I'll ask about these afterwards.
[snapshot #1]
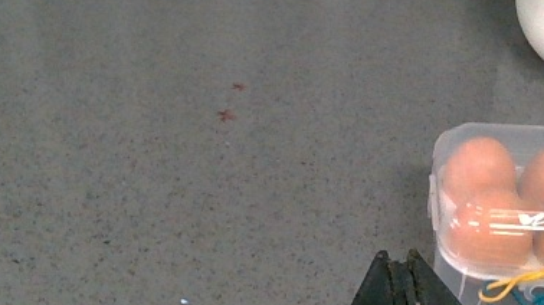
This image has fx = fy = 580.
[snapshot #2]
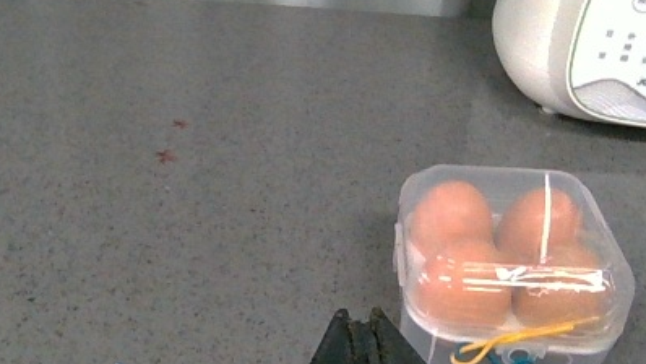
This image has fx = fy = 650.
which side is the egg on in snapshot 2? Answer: right
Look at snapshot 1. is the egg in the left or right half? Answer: right
